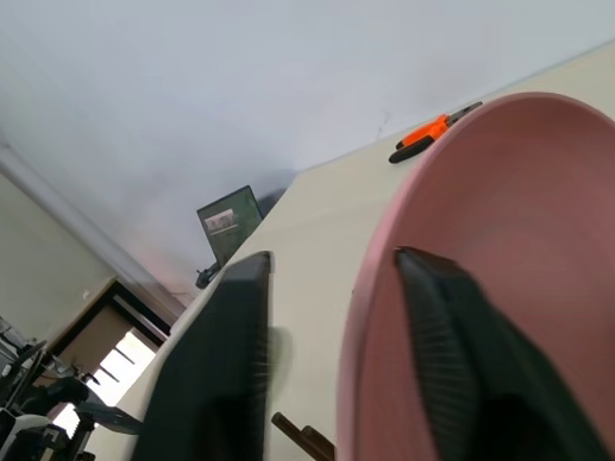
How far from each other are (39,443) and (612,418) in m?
0.376

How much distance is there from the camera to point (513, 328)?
0.247ft

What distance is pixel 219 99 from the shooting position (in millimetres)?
994

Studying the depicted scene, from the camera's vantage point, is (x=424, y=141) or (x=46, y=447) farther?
(x=424, y=141)

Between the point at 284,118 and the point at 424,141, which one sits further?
the point at 284,118

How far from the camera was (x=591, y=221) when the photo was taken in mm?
176

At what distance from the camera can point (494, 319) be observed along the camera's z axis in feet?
0.246

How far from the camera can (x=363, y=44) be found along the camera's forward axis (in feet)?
2.343

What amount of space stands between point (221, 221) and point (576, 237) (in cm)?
107.5

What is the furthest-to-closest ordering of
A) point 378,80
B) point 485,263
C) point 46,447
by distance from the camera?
point 378,80
point 46,447
point 485,263

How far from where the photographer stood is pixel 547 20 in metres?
0.559

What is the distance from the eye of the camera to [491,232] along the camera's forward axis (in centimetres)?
15.8

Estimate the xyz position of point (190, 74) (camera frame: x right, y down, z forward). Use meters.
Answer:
(-0.246, -0.331, 0.983)

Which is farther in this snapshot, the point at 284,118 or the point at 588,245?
the point at 284,118

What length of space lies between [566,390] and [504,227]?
3.91 inches

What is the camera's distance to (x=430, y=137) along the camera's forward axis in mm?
652

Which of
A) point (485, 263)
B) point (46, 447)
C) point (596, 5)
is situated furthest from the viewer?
point (596, 5)

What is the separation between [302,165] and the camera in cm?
100.4

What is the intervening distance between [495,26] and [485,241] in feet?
1.765

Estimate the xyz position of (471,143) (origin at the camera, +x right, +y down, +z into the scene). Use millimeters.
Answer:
(48, -26, 139)

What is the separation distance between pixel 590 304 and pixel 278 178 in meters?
0.939

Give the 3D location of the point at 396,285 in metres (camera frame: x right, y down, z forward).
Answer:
(0.019, 0.012, 0.102)

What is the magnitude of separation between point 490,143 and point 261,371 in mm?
110
